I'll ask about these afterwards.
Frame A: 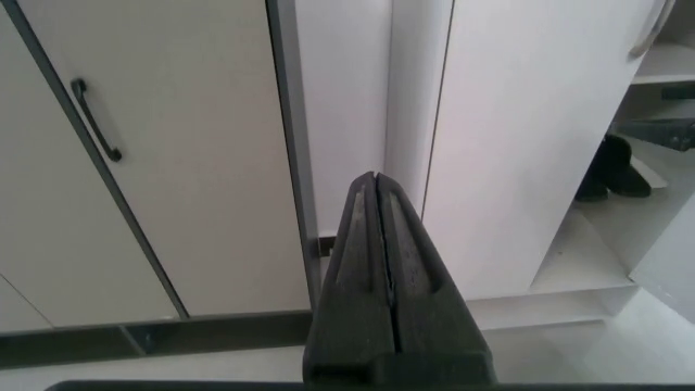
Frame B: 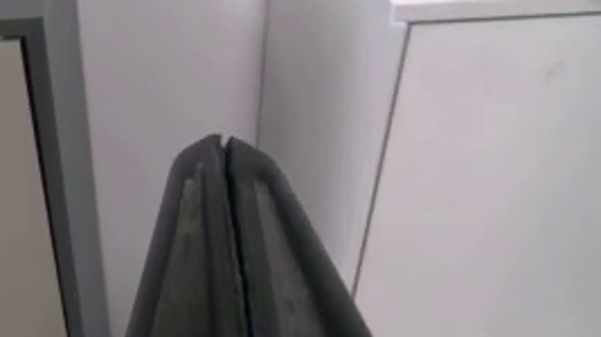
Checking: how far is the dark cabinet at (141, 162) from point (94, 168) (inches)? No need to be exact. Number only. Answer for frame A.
2
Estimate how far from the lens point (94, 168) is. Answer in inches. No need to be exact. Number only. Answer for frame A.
15
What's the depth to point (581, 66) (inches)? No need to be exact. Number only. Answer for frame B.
15
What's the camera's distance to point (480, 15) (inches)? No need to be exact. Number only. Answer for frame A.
13
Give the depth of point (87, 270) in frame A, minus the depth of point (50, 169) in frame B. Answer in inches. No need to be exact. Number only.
5
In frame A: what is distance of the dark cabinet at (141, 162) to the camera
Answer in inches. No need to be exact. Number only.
15
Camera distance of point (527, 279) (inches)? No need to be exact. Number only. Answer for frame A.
23
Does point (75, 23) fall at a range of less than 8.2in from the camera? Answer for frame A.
No
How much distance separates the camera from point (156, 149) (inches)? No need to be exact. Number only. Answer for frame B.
24
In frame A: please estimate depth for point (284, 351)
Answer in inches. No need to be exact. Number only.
25
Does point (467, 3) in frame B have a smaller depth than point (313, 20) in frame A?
Yes
